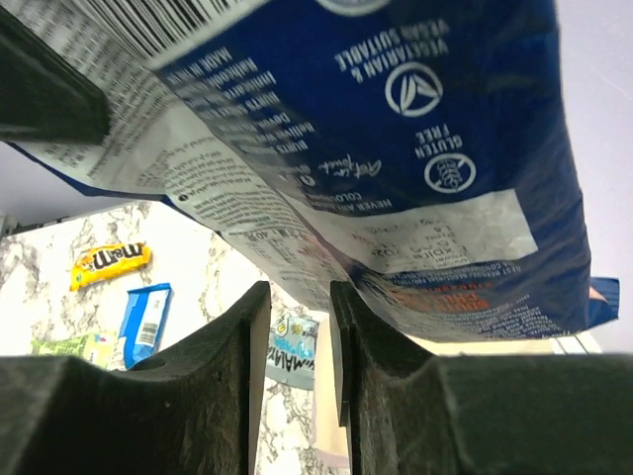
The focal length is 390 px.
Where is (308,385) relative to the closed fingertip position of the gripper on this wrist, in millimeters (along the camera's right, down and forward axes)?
(-5, 147, 291)

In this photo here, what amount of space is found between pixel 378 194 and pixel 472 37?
0.134 feet

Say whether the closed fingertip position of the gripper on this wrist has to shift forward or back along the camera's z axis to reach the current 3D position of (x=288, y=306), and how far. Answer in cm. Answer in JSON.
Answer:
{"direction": "forward", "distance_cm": 35.8}

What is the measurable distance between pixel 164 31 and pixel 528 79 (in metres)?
0.067

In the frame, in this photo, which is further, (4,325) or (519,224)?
(4,325)

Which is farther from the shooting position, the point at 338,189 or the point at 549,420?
the point at 338,189

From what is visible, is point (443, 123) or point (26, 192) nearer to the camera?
point (443, 123)

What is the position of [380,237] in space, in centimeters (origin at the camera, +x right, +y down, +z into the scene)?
(1.7, 0.0, 11.0)

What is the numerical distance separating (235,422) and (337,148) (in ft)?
0.203

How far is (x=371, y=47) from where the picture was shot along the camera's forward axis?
0.066 metres

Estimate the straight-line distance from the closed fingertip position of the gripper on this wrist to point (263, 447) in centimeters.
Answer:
33.7

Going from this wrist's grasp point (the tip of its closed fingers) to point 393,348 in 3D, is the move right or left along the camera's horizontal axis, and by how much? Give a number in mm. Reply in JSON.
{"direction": "right", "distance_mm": 22}

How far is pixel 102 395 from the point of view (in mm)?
37

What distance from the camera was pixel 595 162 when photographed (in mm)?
417

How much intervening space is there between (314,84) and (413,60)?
19 millimetres

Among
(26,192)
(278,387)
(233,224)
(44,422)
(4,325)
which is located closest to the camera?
(44,422)

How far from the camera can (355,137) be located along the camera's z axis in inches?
3.23

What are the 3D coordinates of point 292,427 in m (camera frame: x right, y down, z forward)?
(-0.028, 0.205, 0.422)

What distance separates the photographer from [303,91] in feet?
0.248

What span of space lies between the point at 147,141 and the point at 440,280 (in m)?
0.092

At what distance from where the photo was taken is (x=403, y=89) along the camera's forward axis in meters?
0.071

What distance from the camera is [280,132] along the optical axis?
0.087 metres

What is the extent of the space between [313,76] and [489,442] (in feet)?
0.212

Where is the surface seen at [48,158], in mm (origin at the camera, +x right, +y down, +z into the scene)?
(-70, -21, 100)

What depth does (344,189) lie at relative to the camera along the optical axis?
0.097 metres

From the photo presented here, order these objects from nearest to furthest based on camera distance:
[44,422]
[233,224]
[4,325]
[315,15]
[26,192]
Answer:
[44,422], [315,15], [233,224], [4,325], [26,192]

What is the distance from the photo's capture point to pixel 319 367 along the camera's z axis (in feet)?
0.822
